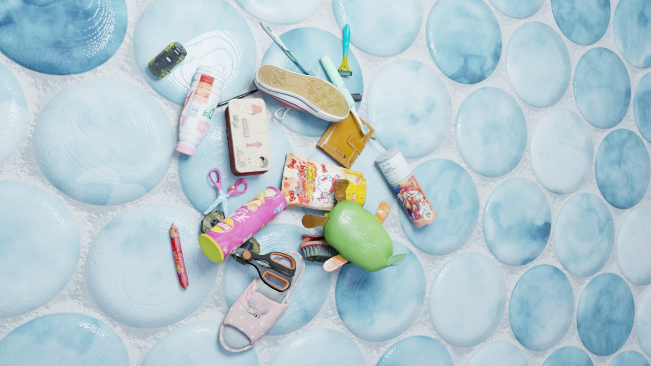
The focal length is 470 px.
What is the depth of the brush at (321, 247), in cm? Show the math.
Opposite edges: (300, 249), (335, 249)
Physical span across the view ≈ 8.7 cm
Apparent span = 335 - 300 = 35 px
Depth = focal length * physical span / apparent span = 470 * 8.7 / 35 = 116.8 cm
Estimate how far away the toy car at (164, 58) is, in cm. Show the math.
Opposite edges: (151, 73), (183, 46)
Physical span across the view ≈ 9.2 cm
Apparent span = sqrt((183 - 151)^2 + (73 - 46)^2) = 42 px
Depth = focal length * physical span / apparent span = 470 * 9.2 / 42 = 103.0 cm
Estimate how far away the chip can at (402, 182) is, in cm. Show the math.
Opposite edges: (385, 151), (429, 224)
Physical span across the view ≈ 22.4 cm
Apparent span = sqrt((429 - 385)^2 + (224 - 151)^2) = 85 px
Depth = focal length * physical span / apparent span = 470 * 22.4 / 85 = 123.9 cm
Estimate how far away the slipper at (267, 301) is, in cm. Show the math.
Opposite edges: (301, 255), (223, 348)
Physical span across the view ≈ 28.4 cm
Apparent span = sqrt((301 - 223)^2 + (348 - 255)^2) = 121 px
Depth = focal length * physical span / apparent span = 470 * 28.4 / 121 = 110.3 cm
